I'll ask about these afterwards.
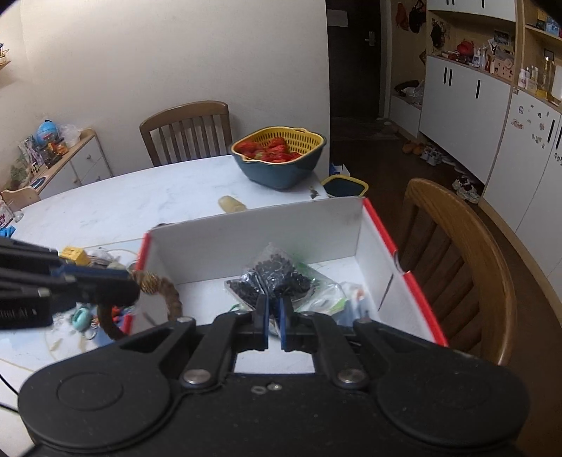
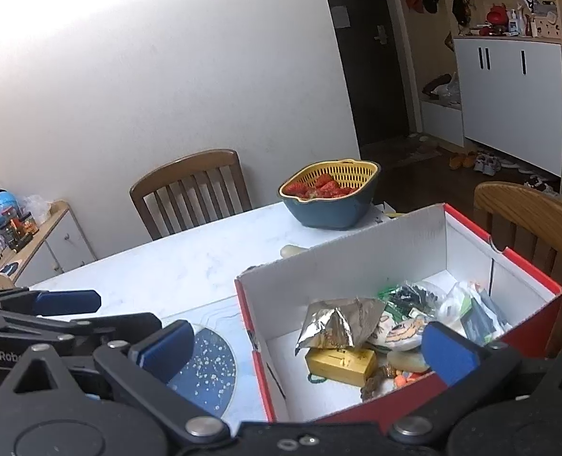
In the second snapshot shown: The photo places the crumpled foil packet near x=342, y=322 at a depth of 346 millimeters.
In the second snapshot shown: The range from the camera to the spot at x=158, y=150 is 1374 millimeters.
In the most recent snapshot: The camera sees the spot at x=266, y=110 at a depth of 1398 millimeters.
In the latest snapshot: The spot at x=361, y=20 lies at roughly 2715 millimeters from the camera.
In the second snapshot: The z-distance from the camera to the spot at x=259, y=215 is 786 millimeters.
